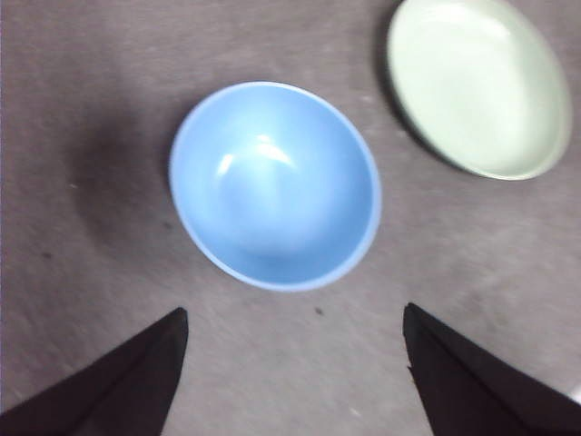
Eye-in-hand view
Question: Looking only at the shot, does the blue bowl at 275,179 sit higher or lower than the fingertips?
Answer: higher

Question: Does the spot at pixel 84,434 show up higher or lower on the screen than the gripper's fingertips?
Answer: lower

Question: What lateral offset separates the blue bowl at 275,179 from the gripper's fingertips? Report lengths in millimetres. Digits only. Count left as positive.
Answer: +18

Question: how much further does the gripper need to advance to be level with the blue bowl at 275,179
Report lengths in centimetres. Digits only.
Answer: 20

